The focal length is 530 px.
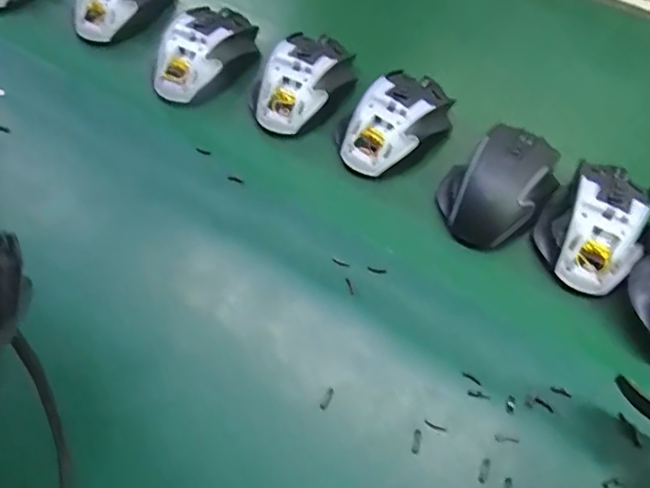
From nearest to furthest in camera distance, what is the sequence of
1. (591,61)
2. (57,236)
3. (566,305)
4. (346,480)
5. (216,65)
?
(346,480) < (566,305) < (57,236) < (216,65) < (591,61)

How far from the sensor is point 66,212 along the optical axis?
0.435 m

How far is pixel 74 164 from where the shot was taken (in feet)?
1.492

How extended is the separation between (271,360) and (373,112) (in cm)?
21.3

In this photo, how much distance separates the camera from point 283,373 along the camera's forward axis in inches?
13.69

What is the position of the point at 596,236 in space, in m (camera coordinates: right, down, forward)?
(0.194, -0.005, 0.381)

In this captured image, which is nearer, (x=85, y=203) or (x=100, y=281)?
(x=100, y=281)

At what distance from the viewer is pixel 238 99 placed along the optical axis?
1.576 feet

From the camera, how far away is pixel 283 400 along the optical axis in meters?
0.338

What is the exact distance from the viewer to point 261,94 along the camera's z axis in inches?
17.86

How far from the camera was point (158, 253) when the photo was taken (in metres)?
0.411

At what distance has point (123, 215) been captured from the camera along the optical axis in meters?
0.430

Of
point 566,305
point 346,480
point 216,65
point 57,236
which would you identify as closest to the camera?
point 346,480

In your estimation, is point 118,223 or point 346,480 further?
point 118,223

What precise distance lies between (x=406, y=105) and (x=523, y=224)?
132 millimetres

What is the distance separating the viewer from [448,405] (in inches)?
13.22

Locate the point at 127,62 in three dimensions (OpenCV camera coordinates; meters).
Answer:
(-0.189, -0.174, 0.512)

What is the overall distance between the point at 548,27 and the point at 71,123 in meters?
0.528

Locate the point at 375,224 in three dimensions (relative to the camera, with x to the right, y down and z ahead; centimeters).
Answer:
(3.9, -1.5, 40.7)

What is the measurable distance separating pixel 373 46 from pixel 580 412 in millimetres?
807

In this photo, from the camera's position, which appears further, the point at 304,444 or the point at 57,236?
the point at 57,236

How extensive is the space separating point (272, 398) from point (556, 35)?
0.543 m

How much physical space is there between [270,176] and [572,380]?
0.869 feet
